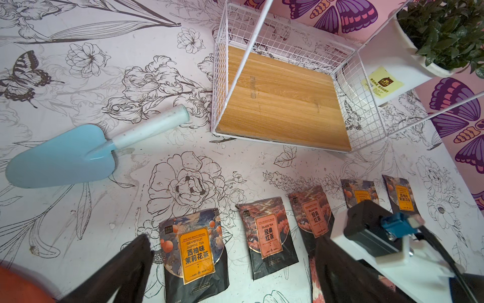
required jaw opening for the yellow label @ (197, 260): 4 cm
